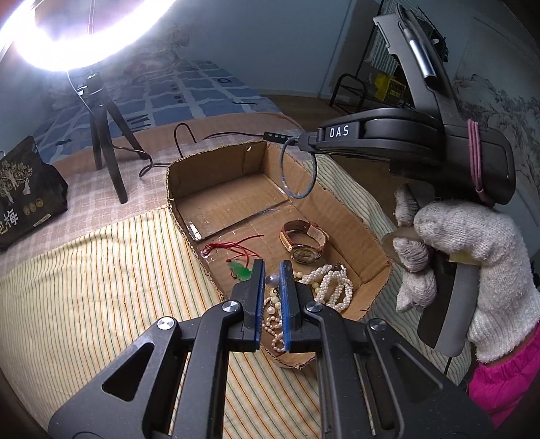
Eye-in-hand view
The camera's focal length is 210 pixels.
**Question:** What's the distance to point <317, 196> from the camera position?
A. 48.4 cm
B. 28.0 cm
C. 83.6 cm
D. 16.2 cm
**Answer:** B

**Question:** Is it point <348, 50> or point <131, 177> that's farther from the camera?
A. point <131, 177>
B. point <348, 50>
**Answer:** B

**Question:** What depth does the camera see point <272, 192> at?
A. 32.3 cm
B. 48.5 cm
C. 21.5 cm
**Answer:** A

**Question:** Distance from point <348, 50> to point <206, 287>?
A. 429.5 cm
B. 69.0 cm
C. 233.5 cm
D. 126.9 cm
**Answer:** C

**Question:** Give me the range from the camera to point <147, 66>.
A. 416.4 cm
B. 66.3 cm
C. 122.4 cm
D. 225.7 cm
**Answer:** B

